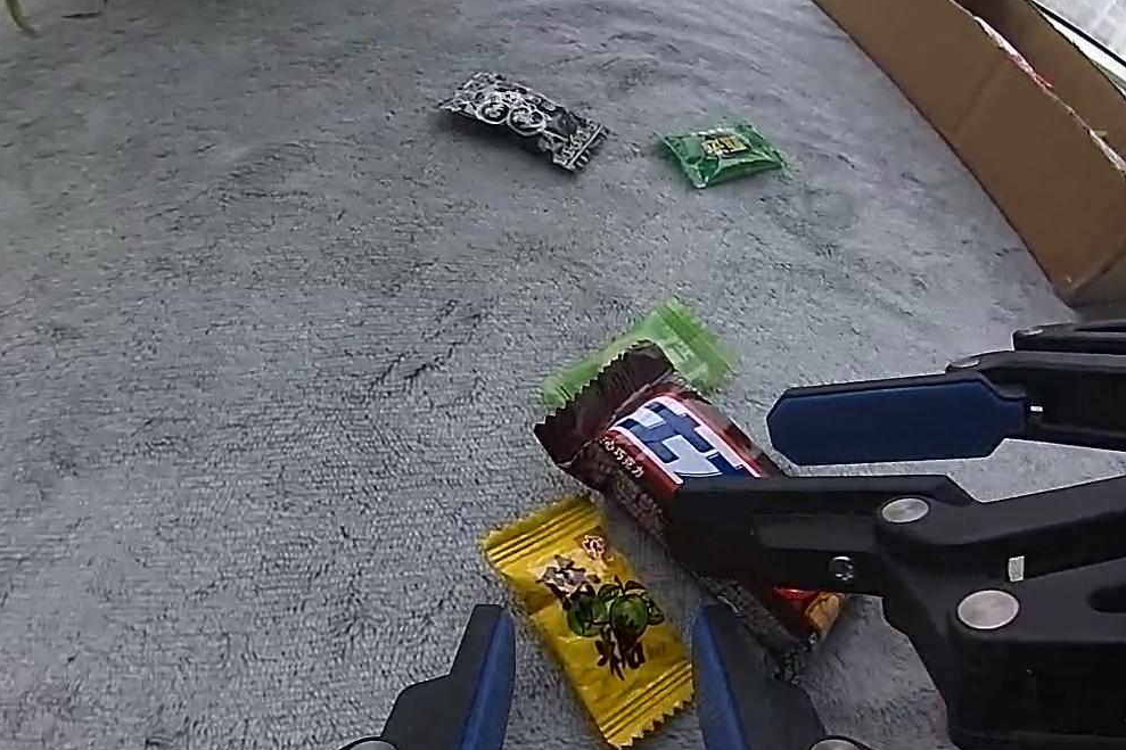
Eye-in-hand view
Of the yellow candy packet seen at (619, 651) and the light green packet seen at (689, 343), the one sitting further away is the light green packet.
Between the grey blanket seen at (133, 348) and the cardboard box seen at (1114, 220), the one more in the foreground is the grey blanket.
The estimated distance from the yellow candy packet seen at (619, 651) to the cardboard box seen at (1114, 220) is 268 millimeters.
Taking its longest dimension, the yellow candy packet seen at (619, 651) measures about 48 millimeters.
